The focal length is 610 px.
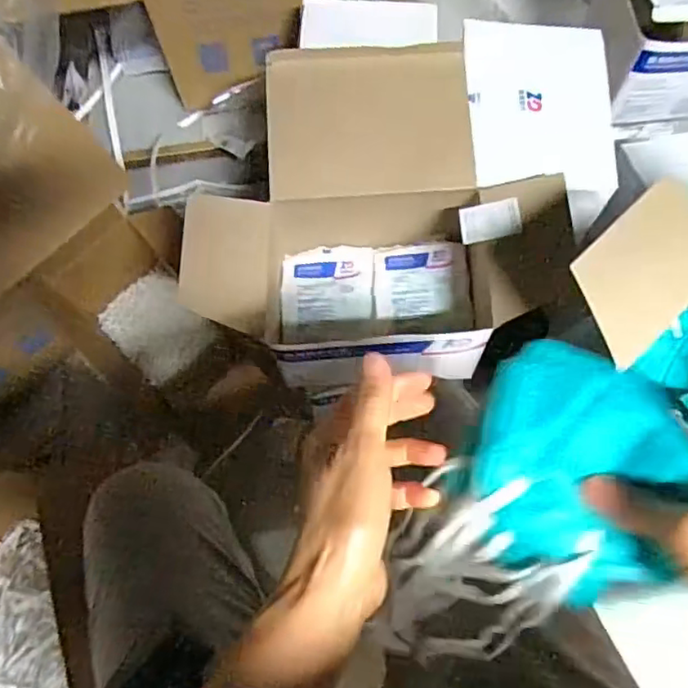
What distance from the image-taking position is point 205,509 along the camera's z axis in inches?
21.50

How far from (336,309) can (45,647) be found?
53.0 centimetres

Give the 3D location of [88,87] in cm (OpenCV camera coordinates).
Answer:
(-45.3, -45.4, 107.7)

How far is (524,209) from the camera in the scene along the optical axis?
27.72 inches

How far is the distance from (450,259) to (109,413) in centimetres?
59.2

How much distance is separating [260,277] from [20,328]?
0.41 metres

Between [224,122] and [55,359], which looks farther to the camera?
[224,122]

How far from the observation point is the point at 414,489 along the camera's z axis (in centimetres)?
37.8

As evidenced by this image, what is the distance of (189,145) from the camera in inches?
40.16

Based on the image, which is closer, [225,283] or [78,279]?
[225,283]

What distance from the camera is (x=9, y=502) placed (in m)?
0.90

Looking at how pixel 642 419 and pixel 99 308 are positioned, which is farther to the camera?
pixel 99 308

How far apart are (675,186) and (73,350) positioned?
2.780ft

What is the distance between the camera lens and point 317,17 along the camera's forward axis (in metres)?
0.83

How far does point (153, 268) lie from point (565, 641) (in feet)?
2.79

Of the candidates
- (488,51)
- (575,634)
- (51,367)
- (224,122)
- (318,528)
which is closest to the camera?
(318,528)

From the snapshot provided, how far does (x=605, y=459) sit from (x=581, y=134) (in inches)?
22.83

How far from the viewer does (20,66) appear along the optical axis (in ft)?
1.94

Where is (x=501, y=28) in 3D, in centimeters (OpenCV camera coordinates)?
(21.3, -42.7, 82.1)

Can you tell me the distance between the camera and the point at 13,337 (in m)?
0.86

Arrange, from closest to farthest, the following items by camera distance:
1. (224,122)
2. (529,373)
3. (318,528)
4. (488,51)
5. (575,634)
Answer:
(318,528) < (529,373) < (575,634) < (488,51) < (224,122)

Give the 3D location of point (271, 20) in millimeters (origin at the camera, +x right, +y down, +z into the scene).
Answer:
(-119, -535, 1002)

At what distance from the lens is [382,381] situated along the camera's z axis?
332 millimetres
